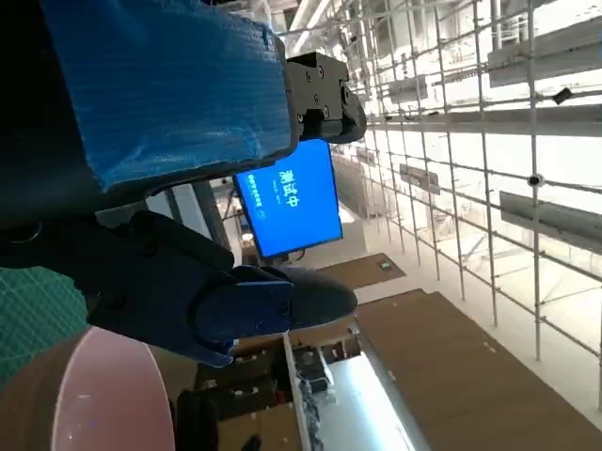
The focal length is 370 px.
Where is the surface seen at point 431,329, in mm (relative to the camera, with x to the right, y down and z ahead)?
(1098, 849, 3072)

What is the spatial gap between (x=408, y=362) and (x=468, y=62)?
2.541 meters

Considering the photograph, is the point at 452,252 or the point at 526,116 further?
the point at 452,252

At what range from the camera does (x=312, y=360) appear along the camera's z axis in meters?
3.030

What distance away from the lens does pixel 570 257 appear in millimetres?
2677

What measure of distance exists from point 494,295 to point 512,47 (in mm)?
2080

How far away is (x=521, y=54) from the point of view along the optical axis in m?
2.568

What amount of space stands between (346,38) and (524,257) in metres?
3.343

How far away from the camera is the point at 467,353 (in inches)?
108.53

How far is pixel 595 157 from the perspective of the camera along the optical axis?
2.296m

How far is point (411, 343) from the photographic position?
2951 millimetres

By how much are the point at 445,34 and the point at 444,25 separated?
0.075 metres

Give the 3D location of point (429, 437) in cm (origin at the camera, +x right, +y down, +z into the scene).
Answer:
(76.6, 124.2, 216.4)

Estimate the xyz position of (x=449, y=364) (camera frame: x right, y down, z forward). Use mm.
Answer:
(1091, 998, 2681)

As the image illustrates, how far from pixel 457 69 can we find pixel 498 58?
522 mm

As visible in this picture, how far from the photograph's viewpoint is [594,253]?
243.8 cm

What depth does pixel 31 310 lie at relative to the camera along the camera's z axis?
0.349 metres

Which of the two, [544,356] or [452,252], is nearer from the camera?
[544,356]

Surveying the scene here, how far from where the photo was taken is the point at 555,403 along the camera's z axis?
2.253 metres

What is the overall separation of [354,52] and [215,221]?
14.068 ft

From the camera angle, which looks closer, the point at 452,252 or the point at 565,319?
the point at 565,319
